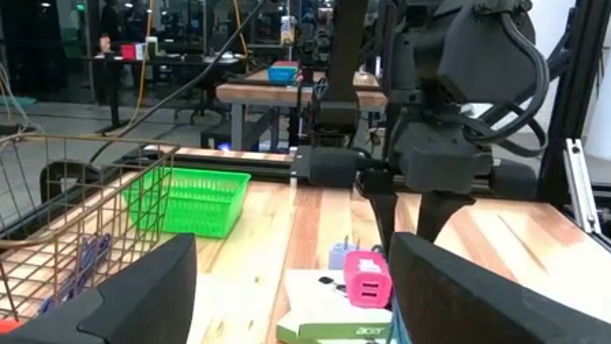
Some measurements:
(1) Estimate the distance from the camera to the spot at pixel x=23, y=309.
Solution: It's 38.1 centimetres away.
(2) Find out if the spot at pixel x=30, y=37 is farther than 900 centimetres from the camera
Reply YES or NO.
Solution: NO
(3) I want to know how far the spot at pixel x=446, y=280 is from the camera.
Solution: 8.3 centimetres.
(4) please estimate depth for the spot at pixel x=87, y=34
Solution: Its depth is about 391.7 centimetres.
(5) What distance separates the spot at pixel x=38, y=8 from the camera?
Solution: I'd say 384.2 centimetres.
(6) As seen in the photo, which lies farther from the camera: the spot at pixel x=156, y=202 or the spot at pixel x=337, y=210?
Solution: The spot at pixel x=337, y=210, it's more distant.
